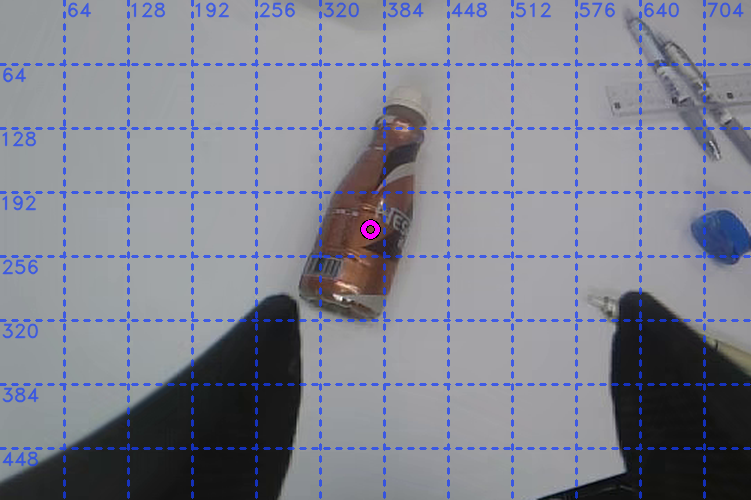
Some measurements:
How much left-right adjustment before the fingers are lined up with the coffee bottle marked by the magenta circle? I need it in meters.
left: 0.052 m
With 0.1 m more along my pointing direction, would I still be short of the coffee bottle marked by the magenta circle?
yes
